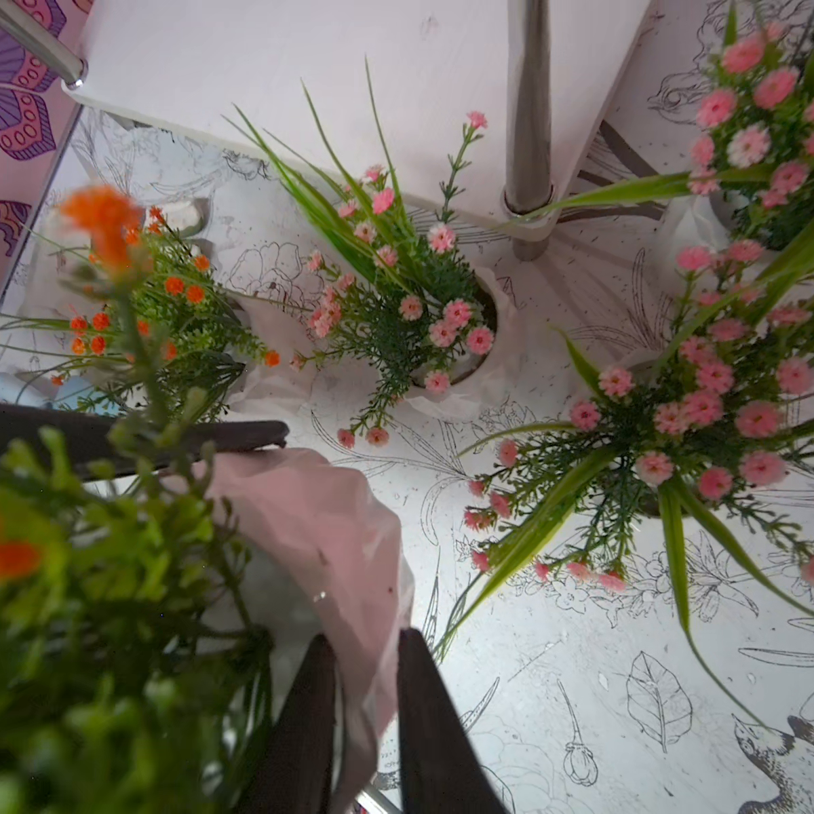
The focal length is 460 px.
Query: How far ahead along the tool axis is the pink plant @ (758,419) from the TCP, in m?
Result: ~0.061 m.
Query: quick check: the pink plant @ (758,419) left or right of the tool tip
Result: Right.
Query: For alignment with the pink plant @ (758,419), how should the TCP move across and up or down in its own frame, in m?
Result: Right by 0.120 m, up by 0.020 m.
